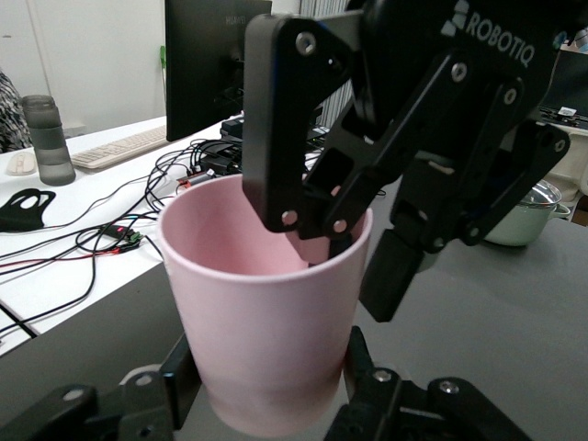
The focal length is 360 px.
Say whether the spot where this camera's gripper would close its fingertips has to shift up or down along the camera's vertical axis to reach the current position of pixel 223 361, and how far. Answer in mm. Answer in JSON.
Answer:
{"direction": "up", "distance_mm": 21}

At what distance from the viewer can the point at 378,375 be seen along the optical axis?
11.3cm

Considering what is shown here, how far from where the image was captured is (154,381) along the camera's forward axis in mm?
112

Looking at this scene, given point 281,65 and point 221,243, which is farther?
point 221,243

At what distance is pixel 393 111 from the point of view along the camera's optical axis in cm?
11.7

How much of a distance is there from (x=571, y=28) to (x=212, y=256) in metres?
0.16

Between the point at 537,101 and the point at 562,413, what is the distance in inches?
24.90

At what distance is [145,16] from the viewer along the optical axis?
2.26 metres

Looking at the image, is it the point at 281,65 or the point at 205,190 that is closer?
the point at 281,65

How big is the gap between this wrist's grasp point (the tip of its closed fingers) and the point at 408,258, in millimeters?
78

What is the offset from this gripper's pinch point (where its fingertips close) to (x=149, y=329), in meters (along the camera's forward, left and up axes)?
(0.420, 0.233, -0.111)

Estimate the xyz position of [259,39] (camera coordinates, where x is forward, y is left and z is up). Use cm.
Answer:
(9.9, 1.1, 5.2)

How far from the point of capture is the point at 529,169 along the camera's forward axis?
156mm

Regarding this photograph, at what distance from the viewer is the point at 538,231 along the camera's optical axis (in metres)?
0.92

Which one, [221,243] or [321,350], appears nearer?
[321,350]

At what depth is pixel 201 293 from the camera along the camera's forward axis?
0.09 m

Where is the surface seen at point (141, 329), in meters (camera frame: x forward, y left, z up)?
(0.582, 0.257, -0.173)

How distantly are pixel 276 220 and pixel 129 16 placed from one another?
2631mm

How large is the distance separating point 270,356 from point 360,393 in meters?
0.03

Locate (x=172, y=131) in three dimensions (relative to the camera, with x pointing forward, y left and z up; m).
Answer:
(0.864, 0.304, 0.225)

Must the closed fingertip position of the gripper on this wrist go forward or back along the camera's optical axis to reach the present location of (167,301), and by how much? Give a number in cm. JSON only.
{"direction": "forward", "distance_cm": 47.3}

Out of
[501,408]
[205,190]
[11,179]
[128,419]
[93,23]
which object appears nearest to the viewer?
[128,419]

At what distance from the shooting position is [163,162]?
1096 millimetres

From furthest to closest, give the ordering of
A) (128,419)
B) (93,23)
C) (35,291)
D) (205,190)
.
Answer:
(93,23) > (35,291) > (205,190) > (128,419)

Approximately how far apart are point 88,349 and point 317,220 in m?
0.56

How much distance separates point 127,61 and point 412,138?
2636 millimetres

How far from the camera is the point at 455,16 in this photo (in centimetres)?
10.8
